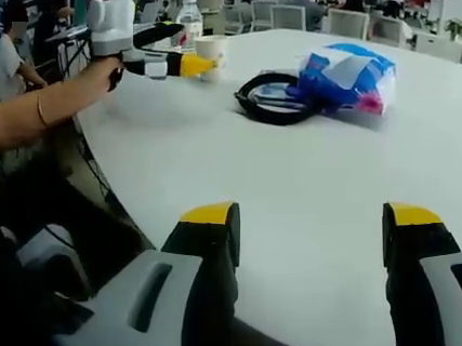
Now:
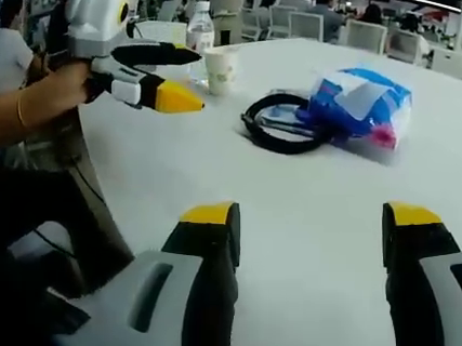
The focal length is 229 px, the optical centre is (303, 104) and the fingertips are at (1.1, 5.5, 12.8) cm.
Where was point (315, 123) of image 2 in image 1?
[305, 97]
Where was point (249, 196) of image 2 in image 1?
[247, 171]
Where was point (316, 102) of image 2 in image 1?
[305, 76]
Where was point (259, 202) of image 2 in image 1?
[257, 177]
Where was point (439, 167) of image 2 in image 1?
[427, 139]
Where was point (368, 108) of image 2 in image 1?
[354, 78]
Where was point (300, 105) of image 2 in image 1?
[289, 83]
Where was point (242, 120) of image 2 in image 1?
[236, 98]
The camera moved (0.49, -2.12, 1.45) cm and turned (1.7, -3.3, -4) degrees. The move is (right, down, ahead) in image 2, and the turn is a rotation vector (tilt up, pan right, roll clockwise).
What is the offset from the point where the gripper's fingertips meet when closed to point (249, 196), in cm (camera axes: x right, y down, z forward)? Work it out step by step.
Same point in image 1: (247, 171)
Lens distortion: too large to triangulate
Estimated depth ~ 19.4 cm
Right of the camera ~ -4.9 cm
Down from the camera ~ 8.4 cm
Offset = (right, down, depth) - fingertips = (-4.9, 8.4, 19.4) - (1.1, 5.5, 12.8) = (-6.0, 2.9, 6.6) cm
Between the fingers? no
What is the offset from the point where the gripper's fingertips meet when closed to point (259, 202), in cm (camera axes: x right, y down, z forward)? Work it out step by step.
Same point in image 1: (257, 177)
Lens distortion: too large to triangulate
Estimated depth ~ 18.8 cm
Right of the camera ~ -3.9 cm
Down from the camera ~ 8.8 cm
Offset = (right, down, depth) - fingertips = (-3.9, 8.8, 18.8) - (1.1, 5.5, 12.8) = (-5.0, 3.3, 6.0) cm
Between the fingers? no
